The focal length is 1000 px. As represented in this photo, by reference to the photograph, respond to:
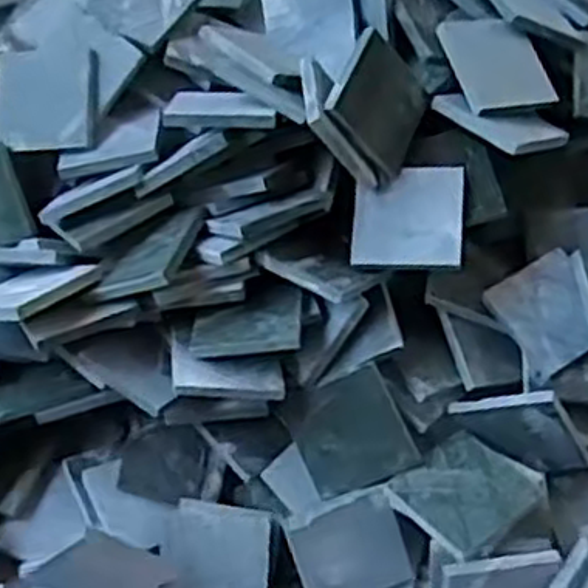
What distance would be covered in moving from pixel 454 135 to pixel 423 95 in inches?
0.96

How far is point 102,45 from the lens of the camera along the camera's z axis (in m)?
0.47

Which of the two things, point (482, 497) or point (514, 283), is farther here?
point (514, 283)

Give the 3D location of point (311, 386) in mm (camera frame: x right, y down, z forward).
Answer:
(8, 43, 464)

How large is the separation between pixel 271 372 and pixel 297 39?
171 mm

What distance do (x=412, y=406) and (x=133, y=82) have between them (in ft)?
0.67

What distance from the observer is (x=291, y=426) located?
468 millimetres

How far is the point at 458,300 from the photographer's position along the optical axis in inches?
18.91

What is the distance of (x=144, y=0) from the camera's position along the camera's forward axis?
49.3 cm

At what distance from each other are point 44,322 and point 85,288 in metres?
0.02

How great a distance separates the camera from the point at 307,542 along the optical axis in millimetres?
455

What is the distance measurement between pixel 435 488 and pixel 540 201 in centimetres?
15.2

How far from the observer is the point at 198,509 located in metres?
0.47

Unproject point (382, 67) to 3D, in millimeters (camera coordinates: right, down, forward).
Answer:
(40, -103, 452)

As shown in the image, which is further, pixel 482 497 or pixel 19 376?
pixel 19 376

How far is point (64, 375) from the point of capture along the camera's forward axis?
0.48m

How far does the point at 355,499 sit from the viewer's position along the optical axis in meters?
0.46

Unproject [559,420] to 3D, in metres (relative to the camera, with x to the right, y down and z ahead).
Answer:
(0.116, 0.055, 0.441)

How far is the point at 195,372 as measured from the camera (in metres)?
0.45

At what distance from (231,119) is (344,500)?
7.01 inches
